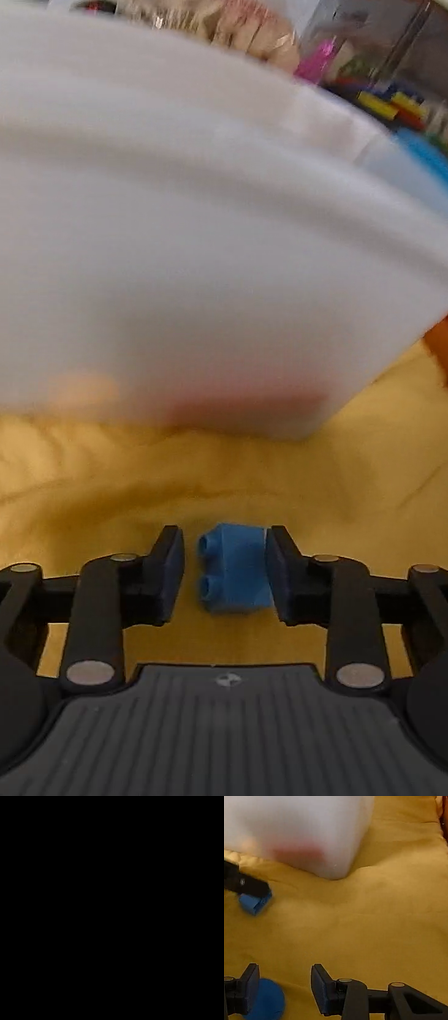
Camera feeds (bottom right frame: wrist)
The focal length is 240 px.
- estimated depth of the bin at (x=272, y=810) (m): 0.227
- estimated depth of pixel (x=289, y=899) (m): 0.251
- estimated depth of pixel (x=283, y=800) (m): 0.213
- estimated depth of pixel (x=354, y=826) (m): 0.232
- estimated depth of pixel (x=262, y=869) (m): 0.278
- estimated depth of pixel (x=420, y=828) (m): 0.359
